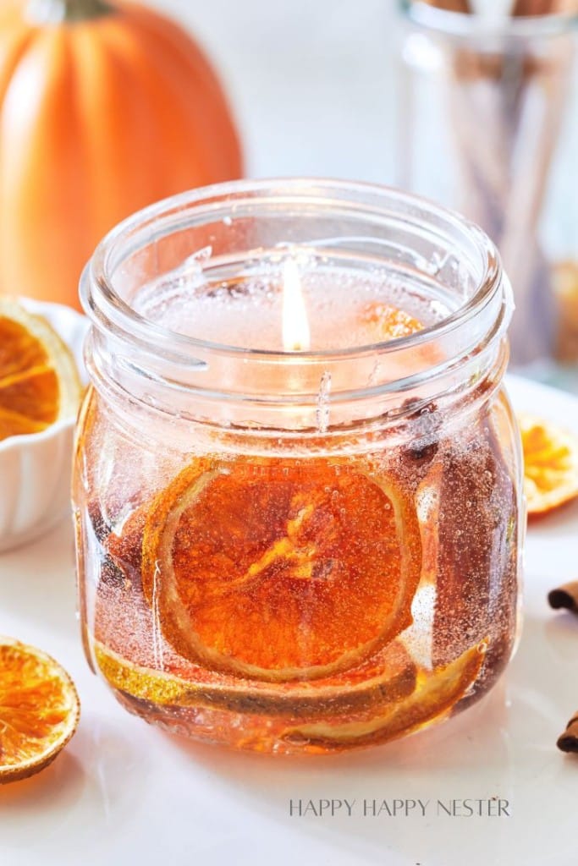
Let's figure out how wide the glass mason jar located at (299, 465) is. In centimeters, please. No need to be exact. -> 8 centimeters
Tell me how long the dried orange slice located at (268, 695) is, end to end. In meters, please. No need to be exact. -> 0.06 meters
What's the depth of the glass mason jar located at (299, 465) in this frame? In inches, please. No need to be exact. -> 15 inches
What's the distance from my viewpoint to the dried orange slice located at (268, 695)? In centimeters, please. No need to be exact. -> 38 centimeters
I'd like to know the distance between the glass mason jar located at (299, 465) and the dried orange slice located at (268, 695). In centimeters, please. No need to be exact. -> 4 centimeters
